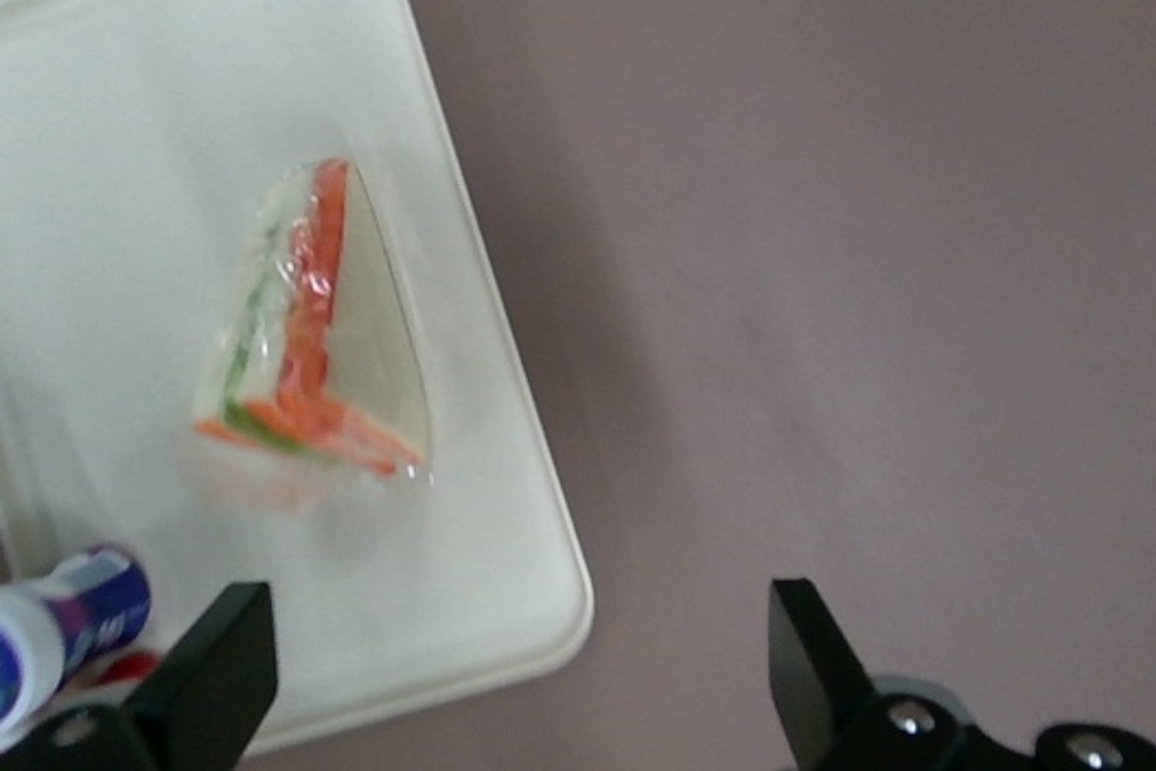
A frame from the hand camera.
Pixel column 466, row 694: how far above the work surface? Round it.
Roughly 0 cm.

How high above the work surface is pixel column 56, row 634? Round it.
Roughly 7 cm.

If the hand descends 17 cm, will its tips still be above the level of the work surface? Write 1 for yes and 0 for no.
1.

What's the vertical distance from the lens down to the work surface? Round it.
Roughly 39 cm.

